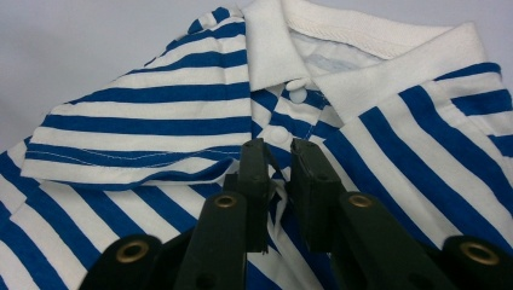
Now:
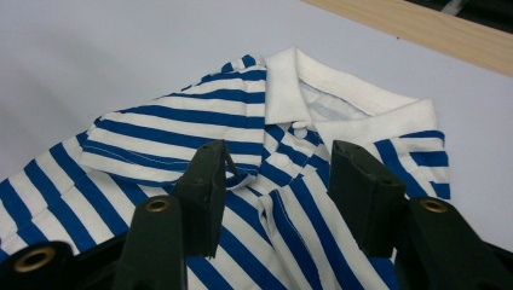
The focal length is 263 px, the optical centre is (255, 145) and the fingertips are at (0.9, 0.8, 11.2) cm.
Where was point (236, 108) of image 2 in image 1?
[211, 75]
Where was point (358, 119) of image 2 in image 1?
[373, 65]
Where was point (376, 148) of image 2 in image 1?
[403, 99]
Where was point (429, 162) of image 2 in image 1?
[482, 109]
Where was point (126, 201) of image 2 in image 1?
[90, 213]
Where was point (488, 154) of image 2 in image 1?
out of view
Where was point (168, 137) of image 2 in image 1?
[131, 125]
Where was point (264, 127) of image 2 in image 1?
[250, 95]
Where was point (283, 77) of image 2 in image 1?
[268, 29]
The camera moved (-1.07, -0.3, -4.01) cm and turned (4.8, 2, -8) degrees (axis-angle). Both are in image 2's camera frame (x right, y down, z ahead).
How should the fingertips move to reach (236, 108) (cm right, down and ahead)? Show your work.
Same point in image 1: (211, 75)
Lens distortion: small
Without the rotation = (211, 75) rotated by (-4.8, -2, 8) degrees = (211, 92)
Parallax in x = 211 - 236 = -25 px
Pixels from centre = 211 - 255 = -44 px
Depth = (focal length * move right - pixels from centre * move ahead) / parallax = (263 * (-1.07) - (-44) * (-4.01)) / (-25) = (-281.41 - 176.44) / (-25) = -457.85 / (-25) = 18.3 cm
Right of the camera = (x - centre x) * depth / focal length = (236 - 255) * 18.3 / 263 = -1.3 cm
Down from the camera = (y - centre y) * depth / focal length = (108 - 145) * 18.3 / 263 = -2.6 cm
From the fingertips = (right, down, depth) - fingertips = (-1.3, -2.6, 18.3) - (0.9, 0.8, 11.2) = (-2.2, -3.4, 7.1) cm
Between the fingers? no
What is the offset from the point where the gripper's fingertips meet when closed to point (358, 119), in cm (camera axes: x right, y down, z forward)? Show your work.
Same point in image 1: (373, 65)
Lens distortion: small
Without the rotation = (373, 65) rotated by (-4.8, -2, 8) degrees = (368, 105)
Parallax in y = 105 - 119 = -14 px
Pixels from centre = 105 - 145 = -40 px
Depth = (focal length * move down - pixels from centre * move ahead) / parallax = (263 * (-0.3) - (-40) * (-4.01)) / (-14) = (-78.9 - 160.4) / (-14) = -239.3 / (-14) = 17.1 cm
Right of the camera = (x - centre x) * depth / focal length = (358 - 255) * 17.1 / 263 = 6.7 cm
Down from the camera = (y - centre y) * depth / focal length = (119 - 145) * 17.1 / 263 = -1.7 cm
From the fingertips = (right, down, depth) - fingertips = (6.7, -1.7, 17.1) - (0.9, 0.8, 11.2) = (5.8, -2.5, 5.9) cm
Between the fingers? no
